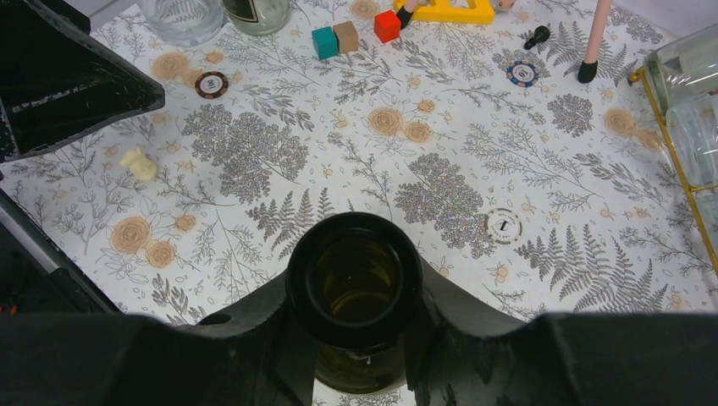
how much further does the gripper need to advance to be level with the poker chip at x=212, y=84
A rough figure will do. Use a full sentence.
The forward offset of the poker chip at x=212, y=84 from the gripper's fingertips along the tool axis is 12 in.
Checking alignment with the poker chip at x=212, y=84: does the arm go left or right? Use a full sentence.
To grasp the poker chip at x=212, y=84, the jaws have to slide left.
